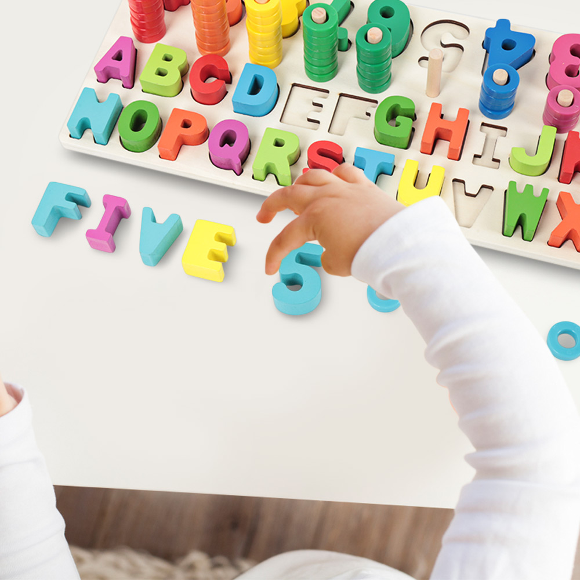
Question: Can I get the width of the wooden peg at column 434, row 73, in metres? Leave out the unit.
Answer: 0.01

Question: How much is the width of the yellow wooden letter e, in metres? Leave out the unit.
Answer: 0.03

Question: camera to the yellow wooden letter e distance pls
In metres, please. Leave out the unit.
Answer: 0.65

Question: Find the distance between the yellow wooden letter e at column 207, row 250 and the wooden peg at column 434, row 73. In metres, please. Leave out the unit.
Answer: 0.19

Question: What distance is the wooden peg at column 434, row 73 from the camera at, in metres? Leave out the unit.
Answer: 0.68

